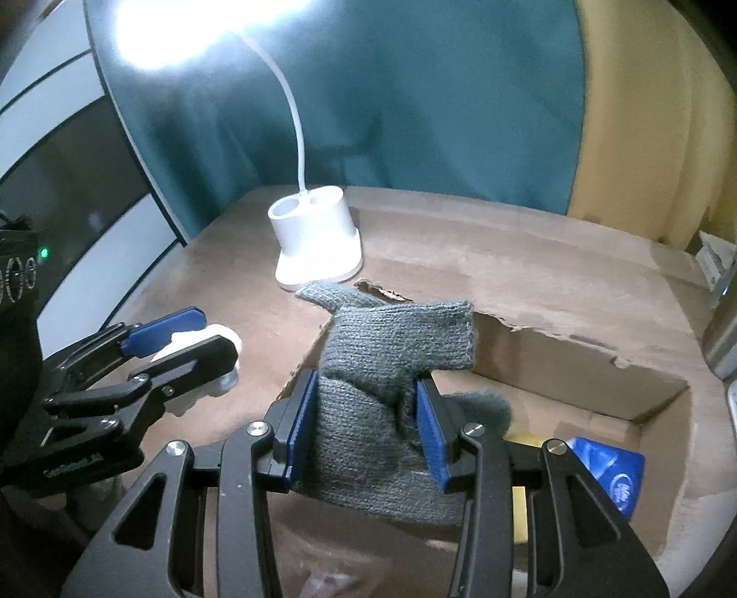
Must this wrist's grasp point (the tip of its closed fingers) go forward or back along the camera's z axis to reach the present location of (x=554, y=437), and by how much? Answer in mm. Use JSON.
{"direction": "forward", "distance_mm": 24}

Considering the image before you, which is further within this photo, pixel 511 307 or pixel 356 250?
pixel 356 250

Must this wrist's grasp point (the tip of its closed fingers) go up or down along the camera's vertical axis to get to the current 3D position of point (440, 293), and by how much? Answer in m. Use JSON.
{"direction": "up", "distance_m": 0.046}

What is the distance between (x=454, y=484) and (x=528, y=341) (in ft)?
0.383

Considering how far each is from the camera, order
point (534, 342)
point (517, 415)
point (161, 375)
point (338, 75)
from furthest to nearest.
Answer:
point (338, 75) → point (517, 415) → point (534, 342) → point (161, 375)

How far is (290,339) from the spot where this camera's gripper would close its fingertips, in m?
0.160

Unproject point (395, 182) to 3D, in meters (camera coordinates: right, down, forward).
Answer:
(0.050, -0.193, 0.421)

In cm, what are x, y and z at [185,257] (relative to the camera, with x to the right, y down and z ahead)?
(-32.9, -8.5, 44.4)

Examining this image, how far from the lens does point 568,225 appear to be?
302 millimetres

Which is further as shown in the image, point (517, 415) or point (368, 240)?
point (368, 240)

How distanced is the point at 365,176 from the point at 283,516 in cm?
46.5

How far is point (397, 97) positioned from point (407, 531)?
44.5 centimetres

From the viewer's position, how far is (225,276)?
0.369m

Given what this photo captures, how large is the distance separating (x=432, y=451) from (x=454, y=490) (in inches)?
0.64

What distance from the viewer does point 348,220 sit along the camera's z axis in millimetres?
322

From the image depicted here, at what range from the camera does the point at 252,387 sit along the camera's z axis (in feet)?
0.796

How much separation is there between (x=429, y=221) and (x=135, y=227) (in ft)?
1.740

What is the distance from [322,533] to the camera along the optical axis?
0.488 feet

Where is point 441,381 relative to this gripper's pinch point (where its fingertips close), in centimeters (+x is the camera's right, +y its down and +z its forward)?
(5.7, 2.3, 7.7)

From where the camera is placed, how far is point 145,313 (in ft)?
1.190

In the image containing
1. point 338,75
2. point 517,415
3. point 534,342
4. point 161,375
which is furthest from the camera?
point 338,75

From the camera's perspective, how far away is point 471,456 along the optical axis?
0.069 m

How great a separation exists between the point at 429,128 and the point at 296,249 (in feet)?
0.771

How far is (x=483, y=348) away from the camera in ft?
0.581

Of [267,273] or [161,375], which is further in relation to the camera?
[267,273]

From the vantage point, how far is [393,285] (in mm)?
293

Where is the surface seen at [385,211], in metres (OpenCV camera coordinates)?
(0.030, -0.131, 0.391)
